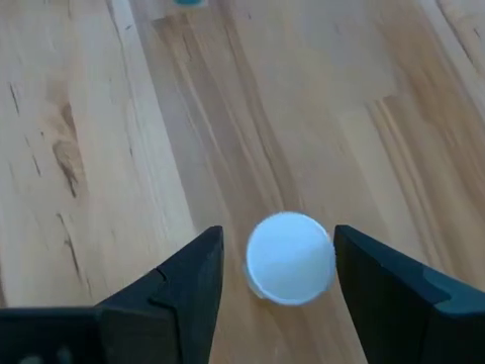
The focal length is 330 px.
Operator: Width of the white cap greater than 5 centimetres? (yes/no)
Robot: no
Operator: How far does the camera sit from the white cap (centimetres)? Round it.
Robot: From where the picture was taken, the white cap is about 9 centimetres away.
